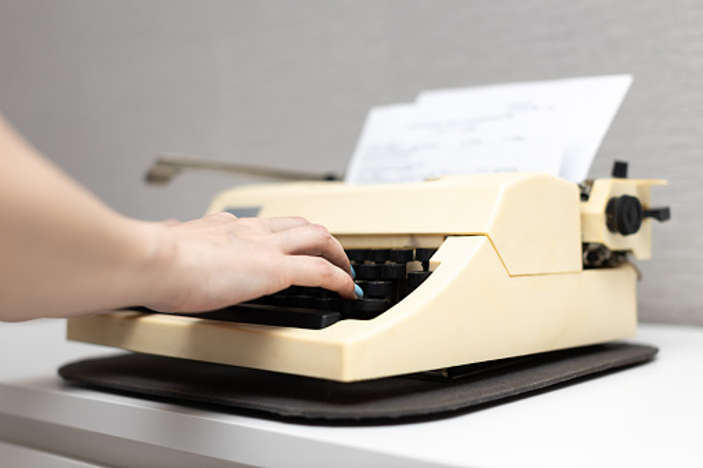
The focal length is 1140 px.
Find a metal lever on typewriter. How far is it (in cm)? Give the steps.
Location: (180, 163)
Edges: (149, 167), (339, 177)
Apparent size = sqrt((339 - 149)^2 + (177 - 167)^2) = 190 px
Actual size ≈ 15.5 cm
Depth = focal length * actual size / apparent size = 1140 * 15.5 / 190 = 93.0 cm
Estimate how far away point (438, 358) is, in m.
0.624
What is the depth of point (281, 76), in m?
1.236
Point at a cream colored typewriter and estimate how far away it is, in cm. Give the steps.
Location: (424, 276)
Edges: (68, 334), (665, 218)
Apparent size = sqrt((665 - 68)^2 + (334 - 218)^2) = 608 px
Actual size ≈ 36.4 cm
Depth = focal length * actual size / apparent size = 1140 * 36.4 / 608 = 68.2 cm
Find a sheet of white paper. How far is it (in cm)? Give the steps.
Location: (489, 130)
Edges: (354, 155), (616, 111)
Apparent size = sqrt((616 - 354)^2 + (155 - 111)^2) = 266 px
Actual size ≈ 20.0 cm
Depth = focal length * actual size / apparent size = 1140 * 20.0 / 266 = 85.7 cm
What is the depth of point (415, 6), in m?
1.096
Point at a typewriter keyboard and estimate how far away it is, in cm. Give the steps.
Location: (330, 307)
Edges: (187, 315), (427, 265)
Apparent size = sqrt((427 - 187)^2 + (315 - 265)^2) = 245 px
Actual size ≈ 14.0 cm
Depth = focal length * actual size / apparent size = 1140 * 14.0 / 245 = 65.1 cm
